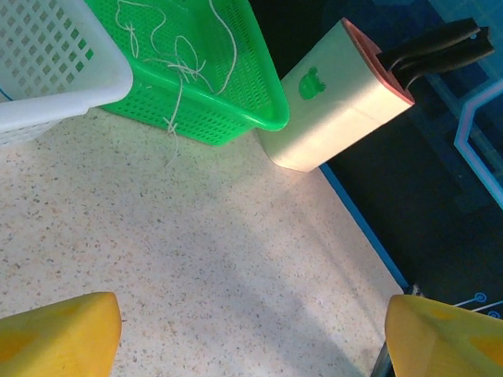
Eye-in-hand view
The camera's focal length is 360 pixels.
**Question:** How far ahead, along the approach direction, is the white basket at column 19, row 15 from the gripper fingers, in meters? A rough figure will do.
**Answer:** 0.26

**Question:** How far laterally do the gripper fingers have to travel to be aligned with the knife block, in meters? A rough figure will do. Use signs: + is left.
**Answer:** -0.12

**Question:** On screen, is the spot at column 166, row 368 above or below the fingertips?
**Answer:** below

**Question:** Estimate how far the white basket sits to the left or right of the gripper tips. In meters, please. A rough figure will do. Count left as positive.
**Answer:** 0.20

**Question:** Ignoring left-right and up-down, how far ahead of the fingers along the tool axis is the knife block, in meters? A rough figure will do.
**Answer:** 0.41

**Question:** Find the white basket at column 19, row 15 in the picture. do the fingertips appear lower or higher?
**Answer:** lower

